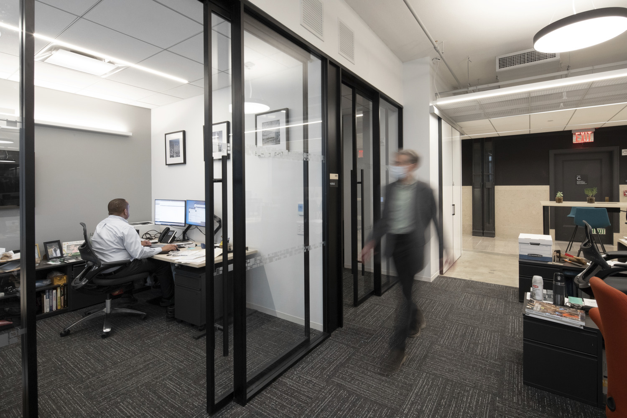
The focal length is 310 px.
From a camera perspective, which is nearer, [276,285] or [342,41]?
[276,285]

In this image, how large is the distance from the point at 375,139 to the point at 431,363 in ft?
7.92

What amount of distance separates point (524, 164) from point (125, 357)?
8570 mm

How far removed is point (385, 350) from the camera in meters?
2.38

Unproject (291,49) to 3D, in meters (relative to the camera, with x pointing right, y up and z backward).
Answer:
(-0.16, 1.16, -2.24)

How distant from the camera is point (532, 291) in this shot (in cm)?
225

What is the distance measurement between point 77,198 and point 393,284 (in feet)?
13.3

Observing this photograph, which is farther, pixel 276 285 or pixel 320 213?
pixel 320 213

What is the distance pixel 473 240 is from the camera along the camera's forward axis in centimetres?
736

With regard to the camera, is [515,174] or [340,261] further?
[515,174]

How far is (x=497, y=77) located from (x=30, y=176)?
5.51m

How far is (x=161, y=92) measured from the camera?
12.5 ft

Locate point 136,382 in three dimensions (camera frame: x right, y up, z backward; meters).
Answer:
(-1.18, -1.15, -2.06)

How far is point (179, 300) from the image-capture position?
9.55ft

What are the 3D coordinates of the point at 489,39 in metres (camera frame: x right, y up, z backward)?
(2.05, 1.99, -3.61)

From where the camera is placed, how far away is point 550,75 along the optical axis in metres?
3.89

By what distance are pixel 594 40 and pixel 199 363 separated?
3741 mm

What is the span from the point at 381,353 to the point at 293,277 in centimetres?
88

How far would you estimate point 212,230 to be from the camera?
166cm

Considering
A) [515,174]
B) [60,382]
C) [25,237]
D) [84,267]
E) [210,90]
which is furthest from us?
[515,174]

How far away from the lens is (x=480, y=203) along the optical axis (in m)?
7.90

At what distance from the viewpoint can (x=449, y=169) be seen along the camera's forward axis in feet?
16.0

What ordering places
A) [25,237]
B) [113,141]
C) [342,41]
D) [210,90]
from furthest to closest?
[113,141], [342,41], [210,90], [25,237]
